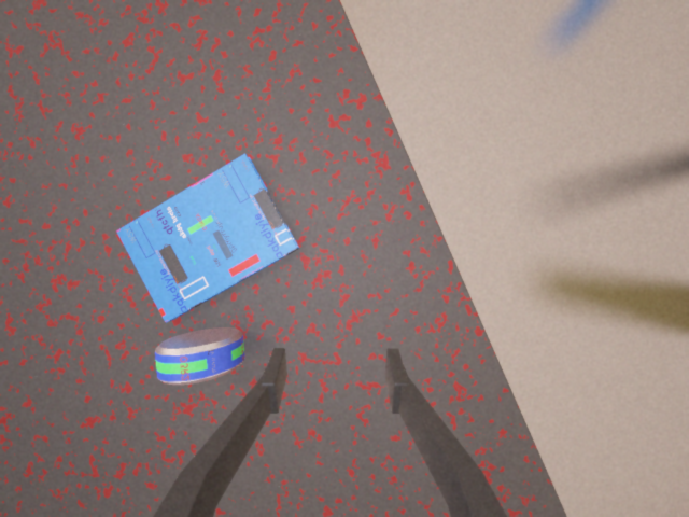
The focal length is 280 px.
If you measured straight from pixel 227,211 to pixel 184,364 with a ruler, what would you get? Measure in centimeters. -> Around 17.0cm
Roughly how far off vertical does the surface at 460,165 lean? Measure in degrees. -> Around 90°
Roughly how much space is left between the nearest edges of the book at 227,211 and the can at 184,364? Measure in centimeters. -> Around 2.5cm
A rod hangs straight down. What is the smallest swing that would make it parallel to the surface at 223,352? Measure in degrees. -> Around 32°
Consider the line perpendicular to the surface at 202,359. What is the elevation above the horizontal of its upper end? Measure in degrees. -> Around 59°
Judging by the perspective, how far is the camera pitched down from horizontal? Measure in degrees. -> Around 86°
